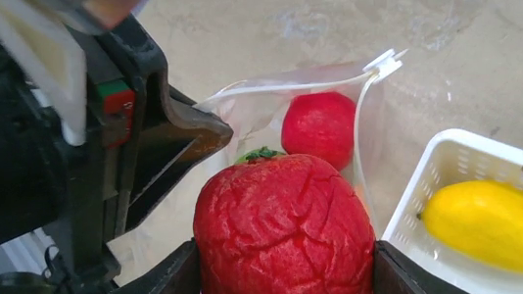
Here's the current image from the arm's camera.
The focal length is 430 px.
Operator: Suppose the camera faces due south. Is the large red fruit near 282,228 on the east or west side of the long yellow fruit near 508,223?
Robot: east
Operator: From the camera's spot, on which side of the large red fruit near 282,228 should I tell someone to look for the long yellow fruit near 508,223, left or right?
Robot: right
